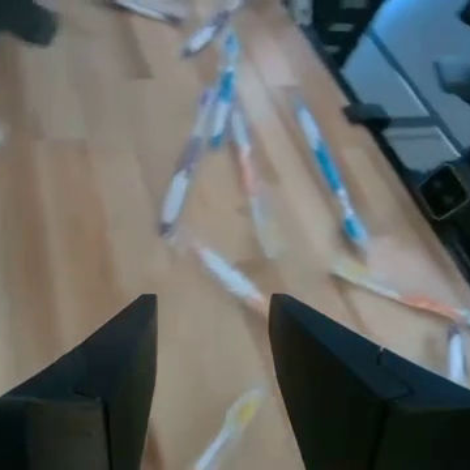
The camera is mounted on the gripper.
the toothbrush located at (354, 227) left-right offset	right: 0.146 metres
the toothbrush located at (354, 227) camera depth	0.383 metres
